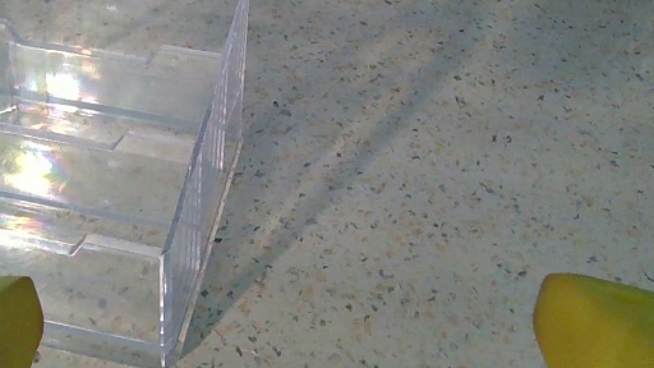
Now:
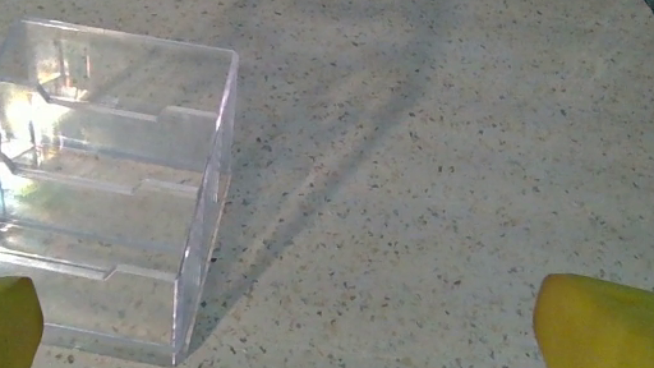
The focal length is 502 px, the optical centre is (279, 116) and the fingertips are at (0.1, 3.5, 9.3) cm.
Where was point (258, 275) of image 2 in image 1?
[273, 259]
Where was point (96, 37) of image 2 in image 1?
out of view
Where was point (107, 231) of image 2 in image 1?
[92, 202]
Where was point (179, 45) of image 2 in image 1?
out of view
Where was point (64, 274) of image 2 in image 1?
[28, 248]
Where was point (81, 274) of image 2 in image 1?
[44, 247]
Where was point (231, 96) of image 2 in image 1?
[240, 39]
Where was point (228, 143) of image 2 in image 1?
[236, 100]
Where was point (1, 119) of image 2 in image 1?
out of view
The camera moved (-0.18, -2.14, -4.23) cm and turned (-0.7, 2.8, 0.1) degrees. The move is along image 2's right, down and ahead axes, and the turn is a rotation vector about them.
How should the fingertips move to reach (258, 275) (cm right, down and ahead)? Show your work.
In image 1: (273, 259)
Lens distortion: small
With the camera's turn undone = (273, 259) rotated by (0.7, -2.8, -0.1) degrees = (249, 253)
Shift in y = 253 - 275 = -22 px
Pixels from centre = 253 - 116 = 137 px
Depth = (focal length * move down - pixels from centre * move ahead) / shift = (502 * (-2.14) - 137 * (-4.23)) / (-22) = (-1074.28 - (-579.51)) / (-22) = -494.77 / (-22) = 22.5 cm
Right of the camera = (x - centre x) * depth / focal length = (258 - 279) * 22.5 / 502 = -0.9 cm
Down from the camera = (y - centre y) * depth / focal length = (275 - 116) * 22.5 / 502 = 7.1 cm
From the fingertips = (right, down, depth) - fingertips = (-0.9, 7.1, 22.5) - (0.1, 3.5, 9.3) = (-1.0, 3.6, 13.2) cm
Between the fingers? no
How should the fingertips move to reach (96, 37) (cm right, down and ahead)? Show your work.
In image 1: out of view, so can't triangulate
Depth: about 22.5 cm
Right of the camera = (x - centre x) * depth / focal length = (96 - 279) * 22.5 / 502 = -8.2 cm
Down from the camera = (y - centre y) * depth / focal length = (37 - 116) * 22.5 / 502 = -3.5 cm
From the fingertips = (right, down, depth) - fingertips = (-8.2, -3.5, 22.5) - (0.1, 3.5, 9.3) = (-8.3, -7.0, 13.2) cm
Between the fingers? no
